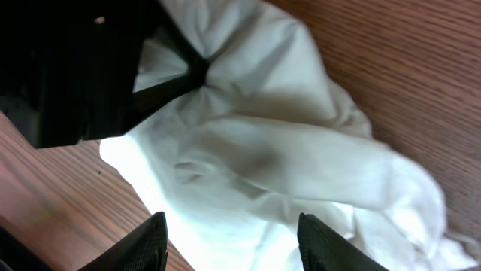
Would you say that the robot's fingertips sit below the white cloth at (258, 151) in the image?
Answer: Yes.
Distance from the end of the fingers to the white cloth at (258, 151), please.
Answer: 1.9 inches from the fingertips.
